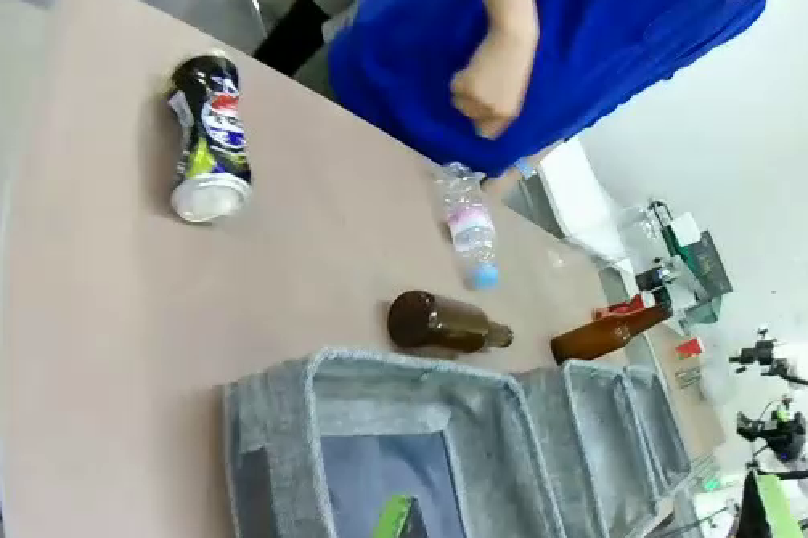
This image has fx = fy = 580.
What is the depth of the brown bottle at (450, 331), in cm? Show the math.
True span ≈ 4.5 cm
Endpoints: (449, 348), (452, 301)
Span in the image = √((452 − 449)² + (348 − 301)²) = 47 px
Depth = focal length × true span ÷ span in the image = 580 × 4.5 ÷ 47 = 55.5 cm
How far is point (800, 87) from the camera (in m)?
2.539
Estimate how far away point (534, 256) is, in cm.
99.4
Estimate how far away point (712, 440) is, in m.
2.684
